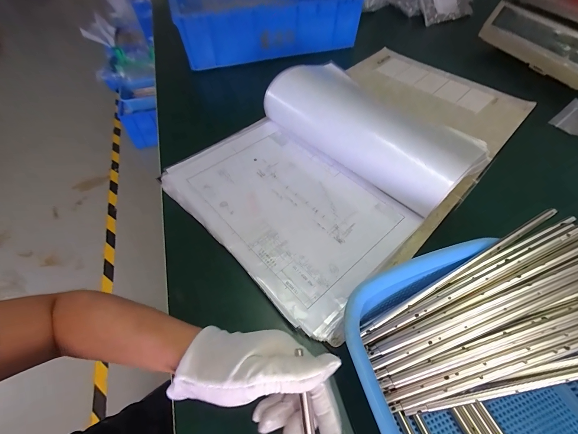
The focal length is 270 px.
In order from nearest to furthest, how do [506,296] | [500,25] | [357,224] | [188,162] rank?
[506,296]
[357,224]
[188,162]
[500,25]

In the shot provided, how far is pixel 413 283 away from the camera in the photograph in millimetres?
268

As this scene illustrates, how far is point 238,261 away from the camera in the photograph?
0.32 meters

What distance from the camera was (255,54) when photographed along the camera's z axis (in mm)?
623

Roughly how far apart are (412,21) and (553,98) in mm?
408

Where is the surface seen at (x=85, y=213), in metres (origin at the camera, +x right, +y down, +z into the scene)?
(-0.834, -0.016, 1.111)

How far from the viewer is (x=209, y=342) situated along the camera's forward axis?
0.21 m

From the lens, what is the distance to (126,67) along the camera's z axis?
4.176 ft

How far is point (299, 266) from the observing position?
0.32m

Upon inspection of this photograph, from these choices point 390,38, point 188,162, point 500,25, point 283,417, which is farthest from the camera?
point 390,38

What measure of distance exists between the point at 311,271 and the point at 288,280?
2.9cm

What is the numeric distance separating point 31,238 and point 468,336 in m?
1.46

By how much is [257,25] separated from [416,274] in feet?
1.85

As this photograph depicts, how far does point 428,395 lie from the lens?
231 millimetres

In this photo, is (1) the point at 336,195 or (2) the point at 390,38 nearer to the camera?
(1) the point at 336,195

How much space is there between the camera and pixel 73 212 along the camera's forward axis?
1.11 metres

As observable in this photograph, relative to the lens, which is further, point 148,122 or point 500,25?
point 148,122

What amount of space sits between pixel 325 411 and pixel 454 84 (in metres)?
0.62

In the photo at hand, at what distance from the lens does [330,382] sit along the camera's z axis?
0.854 ft

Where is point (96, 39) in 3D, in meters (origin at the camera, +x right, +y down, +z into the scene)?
(-0.938, -0.864, 1.316)

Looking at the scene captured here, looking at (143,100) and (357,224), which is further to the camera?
(143,100)

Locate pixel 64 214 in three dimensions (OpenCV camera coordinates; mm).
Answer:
(-919, -11, 1107)

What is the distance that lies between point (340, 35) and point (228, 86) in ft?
0.92
